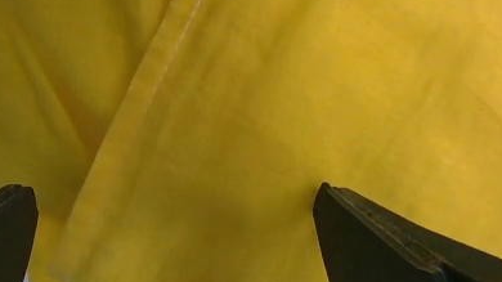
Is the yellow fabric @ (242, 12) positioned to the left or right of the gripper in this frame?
right
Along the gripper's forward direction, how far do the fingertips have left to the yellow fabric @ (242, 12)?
4 cm
